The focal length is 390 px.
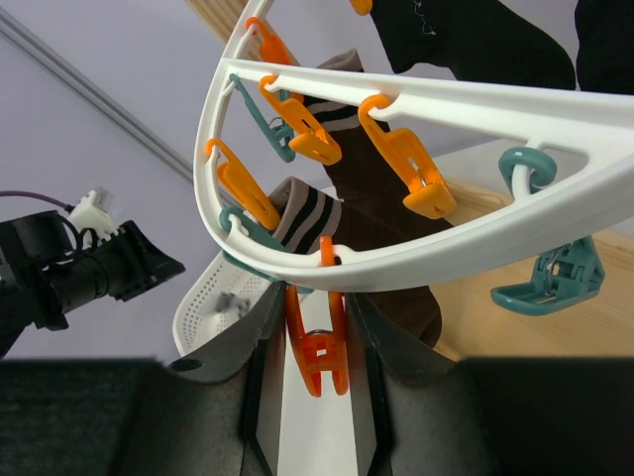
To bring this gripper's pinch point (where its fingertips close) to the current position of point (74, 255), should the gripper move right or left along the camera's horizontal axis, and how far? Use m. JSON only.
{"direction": "left", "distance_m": 0.304}

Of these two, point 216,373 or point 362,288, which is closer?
point 216,373

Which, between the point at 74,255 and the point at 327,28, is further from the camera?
the point at 327,28

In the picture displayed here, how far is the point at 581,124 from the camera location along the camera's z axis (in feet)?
0.281

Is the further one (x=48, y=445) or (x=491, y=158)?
(x=491, y=158)

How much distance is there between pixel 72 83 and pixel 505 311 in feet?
2.990

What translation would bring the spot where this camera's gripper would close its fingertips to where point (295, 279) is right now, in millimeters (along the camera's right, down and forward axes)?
(-7, -6, -12)

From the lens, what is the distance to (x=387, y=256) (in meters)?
0.112

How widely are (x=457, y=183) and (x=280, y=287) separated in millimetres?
578

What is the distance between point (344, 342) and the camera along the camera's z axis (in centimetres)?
13.8

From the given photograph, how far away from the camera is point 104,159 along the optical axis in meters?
0.840

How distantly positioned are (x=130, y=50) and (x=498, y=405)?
0.868 m

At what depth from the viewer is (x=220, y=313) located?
882 mm

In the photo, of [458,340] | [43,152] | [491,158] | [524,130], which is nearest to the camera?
[524,130]

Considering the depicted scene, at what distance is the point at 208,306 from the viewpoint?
87.5 centimetres

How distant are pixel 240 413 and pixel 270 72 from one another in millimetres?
204

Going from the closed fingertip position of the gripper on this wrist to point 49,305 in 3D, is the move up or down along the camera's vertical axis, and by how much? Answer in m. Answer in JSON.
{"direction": "down", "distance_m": 0.052}

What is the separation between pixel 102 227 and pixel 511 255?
54.1cm

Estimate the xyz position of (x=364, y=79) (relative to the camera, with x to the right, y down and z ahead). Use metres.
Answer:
(0.016, -0.061, 0.145)

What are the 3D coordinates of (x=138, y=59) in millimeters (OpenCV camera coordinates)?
(-350, -349, 736)

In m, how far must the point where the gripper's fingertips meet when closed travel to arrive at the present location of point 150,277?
0.454

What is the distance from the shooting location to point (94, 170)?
2.689 feet

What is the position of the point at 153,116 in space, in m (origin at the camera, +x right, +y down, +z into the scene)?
(-0.375, -0.280, 0.860)

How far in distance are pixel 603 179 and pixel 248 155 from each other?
0.941 m

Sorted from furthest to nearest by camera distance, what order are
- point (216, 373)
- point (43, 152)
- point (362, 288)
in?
point (43, 152), point (362, 288), point (216, 373)

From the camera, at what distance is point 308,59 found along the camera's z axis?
2.147ft

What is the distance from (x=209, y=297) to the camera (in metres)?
0.872
